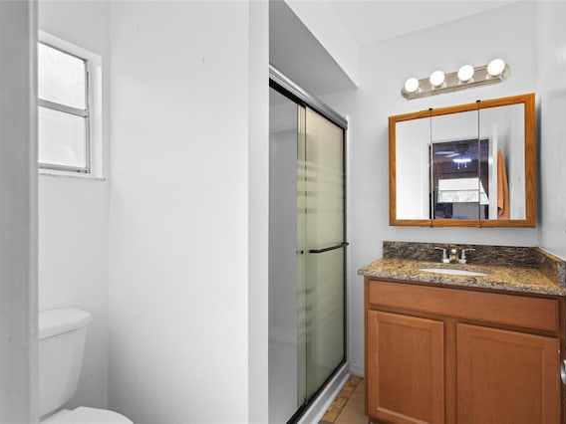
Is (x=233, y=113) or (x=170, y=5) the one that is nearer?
(x=233, y=113)

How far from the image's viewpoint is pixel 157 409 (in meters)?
1.37

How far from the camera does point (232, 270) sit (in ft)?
3.77

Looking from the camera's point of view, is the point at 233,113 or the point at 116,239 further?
the point at 116,239

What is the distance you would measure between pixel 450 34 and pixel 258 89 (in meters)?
1.66

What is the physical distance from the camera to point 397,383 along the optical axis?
1648mm

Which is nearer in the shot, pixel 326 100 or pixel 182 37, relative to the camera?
pixel 182 37

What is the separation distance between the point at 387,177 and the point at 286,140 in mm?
951

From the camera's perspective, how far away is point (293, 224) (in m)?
1.68

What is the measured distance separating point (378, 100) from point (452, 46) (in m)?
0.56

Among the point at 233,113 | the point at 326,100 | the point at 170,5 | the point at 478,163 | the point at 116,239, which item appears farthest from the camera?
the point at 326,100

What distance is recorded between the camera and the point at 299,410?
5.60ft

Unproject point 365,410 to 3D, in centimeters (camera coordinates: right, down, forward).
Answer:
(47, 114, 177)

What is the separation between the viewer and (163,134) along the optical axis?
1.38 metres

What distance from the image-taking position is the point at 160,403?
136 cm

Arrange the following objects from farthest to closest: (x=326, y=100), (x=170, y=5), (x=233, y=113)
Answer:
1. (x=326, y=100)
2. (x=170, y=5)
3. (x=233, y=113)

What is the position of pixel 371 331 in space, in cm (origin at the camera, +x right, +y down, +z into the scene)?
(50, 67, 173)

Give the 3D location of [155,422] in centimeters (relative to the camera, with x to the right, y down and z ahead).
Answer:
(-55, 92, 137)

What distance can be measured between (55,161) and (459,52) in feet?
7.99

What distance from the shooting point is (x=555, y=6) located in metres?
1.32

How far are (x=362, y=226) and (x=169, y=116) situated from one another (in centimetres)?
155

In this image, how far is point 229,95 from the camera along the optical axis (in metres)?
1.15

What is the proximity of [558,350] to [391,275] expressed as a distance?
737 millimetres
